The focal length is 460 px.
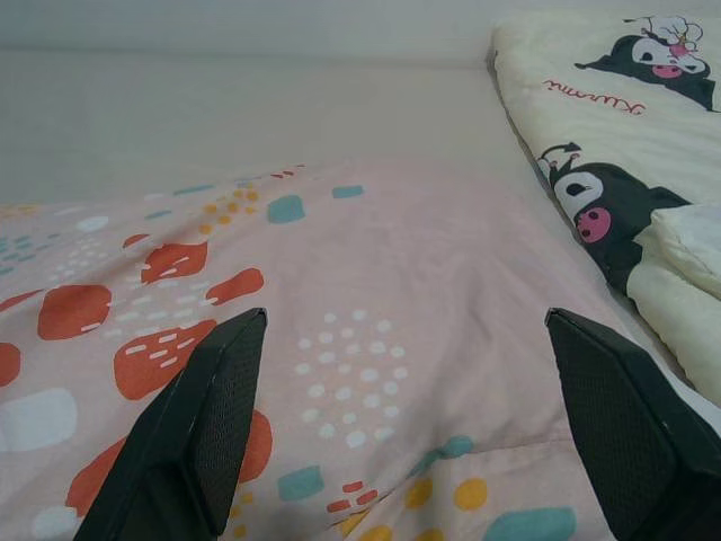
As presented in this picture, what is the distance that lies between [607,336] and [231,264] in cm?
19.9

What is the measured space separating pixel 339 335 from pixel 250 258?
6.9 cm

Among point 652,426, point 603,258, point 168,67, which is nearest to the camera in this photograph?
point 652,426

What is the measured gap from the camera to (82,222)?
0.289 m

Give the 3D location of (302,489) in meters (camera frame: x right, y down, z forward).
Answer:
(-0.025, 0.094, 0.185)

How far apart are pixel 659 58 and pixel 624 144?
30.8 cm

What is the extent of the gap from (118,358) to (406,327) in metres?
0.137

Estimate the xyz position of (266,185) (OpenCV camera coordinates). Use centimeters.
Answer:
(-6.8, -5.5, 31.9)

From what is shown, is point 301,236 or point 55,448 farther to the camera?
point 301,236

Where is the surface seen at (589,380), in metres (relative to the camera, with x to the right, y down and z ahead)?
(0.046, 0.024, 0.090)

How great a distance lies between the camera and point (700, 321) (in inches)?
15.25

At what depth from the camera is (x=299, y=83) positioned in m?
0.818

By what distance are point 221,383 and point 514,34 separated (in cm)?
93.5

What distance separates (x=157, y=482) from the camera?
6.3 cm

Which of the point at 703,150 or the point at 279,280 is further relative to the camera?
the point at 703,150

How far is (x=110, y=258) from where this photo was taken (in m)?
0.248

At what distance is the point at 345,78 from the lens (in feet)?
2.749

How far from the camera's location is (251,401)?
0.318 feet

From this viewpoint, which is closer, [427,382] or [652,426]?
[652,426]

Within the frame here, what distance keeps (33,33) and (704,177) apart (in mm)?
1153

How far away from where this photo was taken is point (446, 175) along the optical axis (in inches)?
14.41

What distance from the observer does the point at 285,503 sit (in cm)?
18.3

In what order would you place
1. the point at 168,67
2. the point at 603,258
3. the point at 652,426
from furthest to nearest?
the point at 168,67, the point at 603,258, the point at 652,426
